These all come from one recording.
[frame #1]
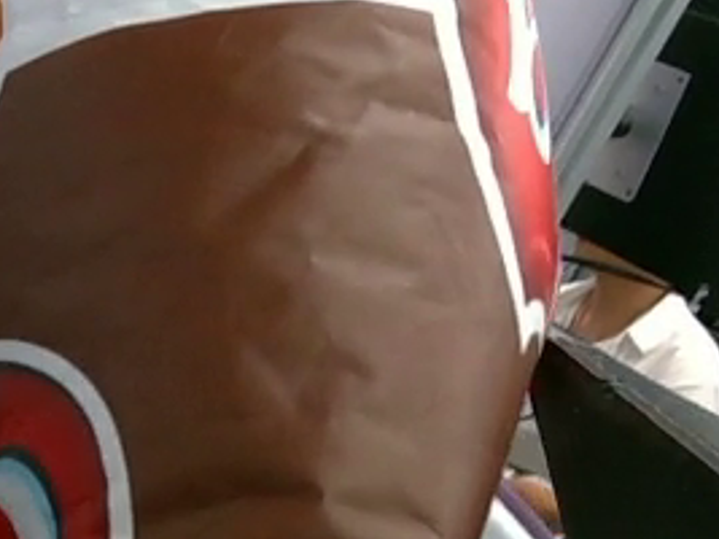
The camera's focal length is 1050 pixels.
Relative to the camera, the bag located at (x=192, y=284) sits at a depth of 9.1 centimeters.
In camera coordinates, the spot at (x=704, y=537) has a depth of 10.6 centimeters.
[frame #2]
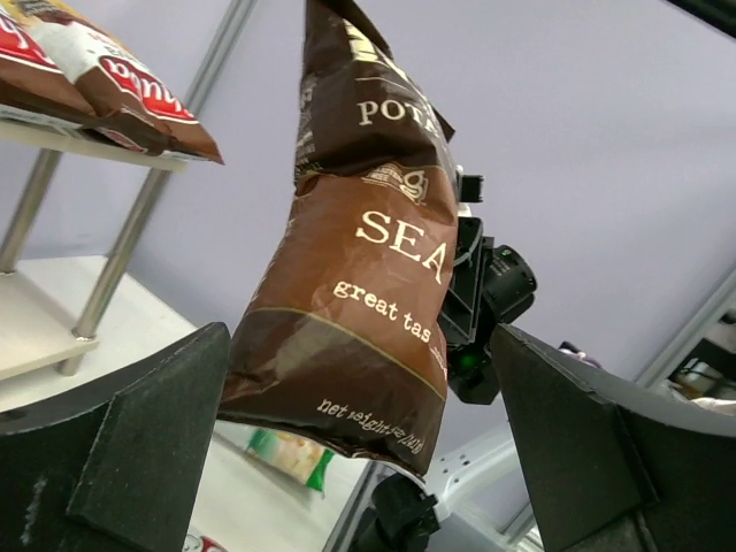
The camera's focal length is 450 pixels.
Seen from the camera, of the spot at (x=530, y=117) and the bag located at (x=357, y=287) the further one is the spot at (x=530, y=117).
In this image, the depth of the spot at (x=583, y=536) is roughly 9.0 centimeters.
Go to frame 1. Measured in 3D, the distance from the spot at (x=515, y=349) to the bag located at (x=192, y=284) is 3.3 centimeters.
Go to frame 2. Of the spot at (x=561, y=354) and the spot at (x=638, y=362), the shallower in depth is the spot at (x=561, y=354).
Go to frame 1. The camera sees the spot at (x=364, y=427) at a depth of 9.1 centimeters.
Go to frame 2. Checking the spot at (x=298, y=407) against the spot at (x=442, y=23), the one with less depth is the spot at (x=298, y=407).
